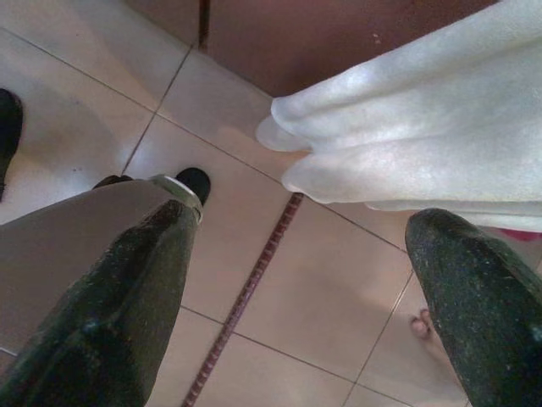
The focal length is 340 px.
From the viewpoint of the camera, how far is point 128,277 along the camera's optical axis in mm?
63

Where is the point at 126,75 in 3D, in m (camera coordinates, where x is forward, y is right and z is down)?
(0.595, -0.255, -0.214)

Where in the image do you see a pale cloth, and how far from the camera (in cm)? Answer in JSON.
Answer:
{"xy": [407, 136], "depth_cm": 20.8}

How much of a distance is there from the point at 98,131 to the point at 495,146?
609mm

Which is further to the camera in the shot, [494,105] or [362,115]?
[362,115]

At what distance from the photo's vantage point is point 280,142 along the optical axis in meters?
0.511

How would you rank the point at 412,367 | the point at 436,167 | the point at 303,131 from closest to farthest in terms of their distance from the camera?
the point at 436,167
the point at 303,131
the point at 412,367

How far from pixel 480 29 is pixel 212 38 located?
1.437ft

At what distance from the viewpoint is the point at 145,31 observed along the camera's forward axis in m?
0.591

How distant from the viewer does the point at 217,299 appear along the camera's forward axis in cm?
67.1

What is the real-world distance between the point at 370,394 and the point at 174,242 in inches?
33.71

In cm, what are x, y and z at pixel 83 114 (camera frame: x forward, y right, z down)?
(58.9, -32.8, -14.5)

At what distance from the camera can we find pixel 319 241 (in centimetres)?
69.6

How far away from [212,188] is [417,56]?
50.3cm

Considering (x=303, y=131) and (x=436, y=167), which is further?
(x=303, y=131)

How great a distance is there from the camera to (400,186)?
20.6 centimetres

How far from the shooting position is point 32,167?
1.917 ft

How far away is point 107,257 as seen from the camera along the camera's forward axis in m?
0.067
